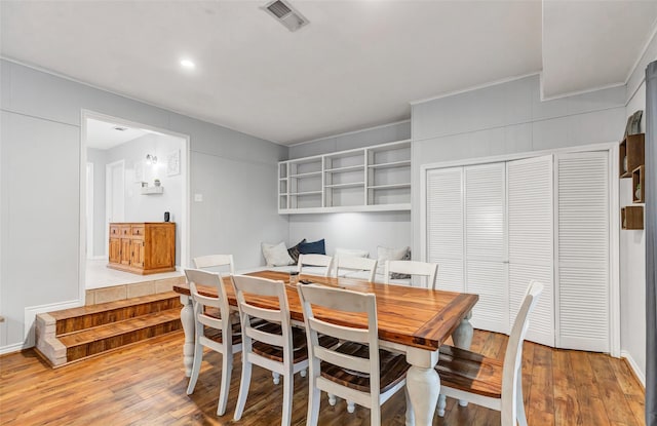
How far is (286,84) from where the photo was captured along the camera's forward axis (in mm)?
3631

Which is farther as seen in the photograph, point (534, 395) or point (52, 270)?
point (52, 270)

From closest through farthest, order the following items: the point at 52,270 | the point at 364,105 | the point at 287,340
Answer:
1. the point at 287,340
2. the point at 52,270
3. the point at 364,105

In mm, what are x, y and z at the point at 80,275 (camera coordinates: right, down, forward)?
(-2724, 688, 3578)

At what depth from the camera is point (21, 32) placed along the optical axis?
2648 mm

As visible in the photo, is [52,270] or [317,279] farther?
[52,270]

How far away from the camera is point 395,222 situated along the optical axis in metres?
5.04

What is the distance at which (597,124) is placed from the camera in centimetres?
311

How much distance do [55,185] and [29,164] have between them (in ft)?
0.93

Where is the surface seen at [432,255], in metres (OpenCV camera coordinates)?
(1.29, 0.52, 4.02)

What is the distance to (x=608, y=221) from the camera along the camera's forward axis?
3.04 metres

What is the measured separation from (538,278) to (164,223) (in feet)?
16.8

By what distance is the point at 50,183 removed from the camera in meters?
3.39

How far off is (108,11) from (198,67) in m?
0.89

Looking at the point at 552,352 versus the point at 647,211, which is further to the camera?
the point at 552,352

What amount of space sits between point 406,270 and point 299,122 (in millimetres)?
3133

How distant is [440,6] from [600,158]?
2150mm

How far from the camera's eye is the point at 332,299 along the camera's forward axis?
1.56 m

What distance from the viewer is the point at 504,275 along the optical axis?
3559 mm

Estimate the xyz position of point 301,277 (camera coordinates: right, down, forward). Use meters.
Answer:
(-0.23, 0.55, 2.76)

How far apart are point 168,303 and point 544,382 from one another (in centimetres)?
405

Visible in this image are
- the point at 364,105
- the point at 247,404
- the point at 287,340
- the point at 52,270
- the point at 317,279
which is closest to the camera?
the point at 287,340

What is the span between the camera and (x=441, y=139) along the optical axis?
397 centimetres
